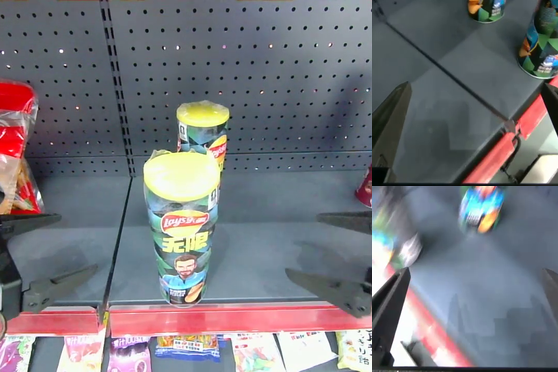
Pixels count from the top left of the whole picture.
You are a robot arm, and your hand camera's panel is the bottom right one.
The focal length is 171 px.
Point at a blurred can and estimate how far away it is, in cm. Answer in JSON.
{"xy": [481, 209], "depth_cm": 23.7}
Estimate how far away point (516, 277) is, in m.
0.24
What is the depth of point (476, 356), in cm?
19.1
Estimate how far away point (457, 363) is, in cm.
19.2
